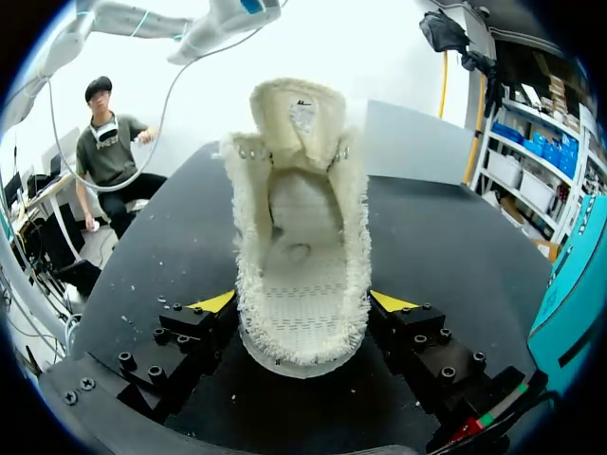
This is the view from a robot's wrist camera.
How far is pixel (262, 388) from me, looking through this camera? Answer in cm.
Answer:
It's roughly 8.1 centimetres from the lens.
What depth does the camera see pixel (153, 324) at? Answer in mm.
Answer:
About 99 millimetres from the camera.
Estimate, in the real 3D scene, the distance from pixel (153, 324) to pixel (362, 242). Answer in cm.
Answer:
It's about 15.1 centimetres.
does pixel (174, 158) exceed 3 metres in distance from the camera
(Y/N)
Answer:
N
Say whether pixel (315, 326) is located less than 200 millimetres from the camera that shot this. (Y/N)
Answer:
Y
